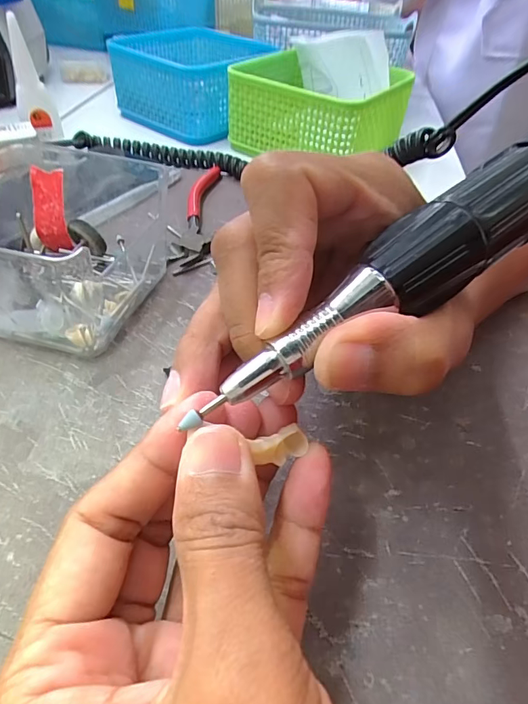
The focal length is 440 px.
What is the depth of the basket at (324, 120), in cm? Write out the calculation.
Opposite edges: (228, 103), (408, 103)
Physical size ≈ 16.6 cm
Apparent size = 408 − 228 = 180 px
Distance = focal length × physical size / apparent size = 440 × 16.6 / 180 = 40.6 cm
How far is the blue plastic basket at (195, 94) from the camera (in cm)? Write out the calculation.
Opposite edges: (107, 50), (276, 50)
Physical size ≈ 17.2 cm
Apparent size = 276 − 107 = 169 px
Distance = focal length × physical size / apparent size = 440 × 17.2 / 169 = 44.8 cm
